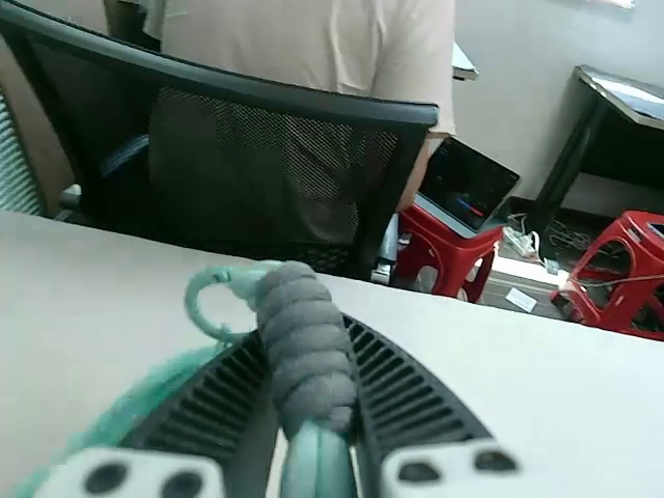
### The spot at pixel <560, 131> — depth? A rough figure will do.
Around 235 cm

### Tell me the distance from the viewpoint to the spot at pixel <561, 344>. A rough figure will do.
Around 52 cm

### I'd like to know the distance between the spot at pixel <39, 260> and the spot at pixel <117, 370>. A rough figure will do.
Around 16 cm

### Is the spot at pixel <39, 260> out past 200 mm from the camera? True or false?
True

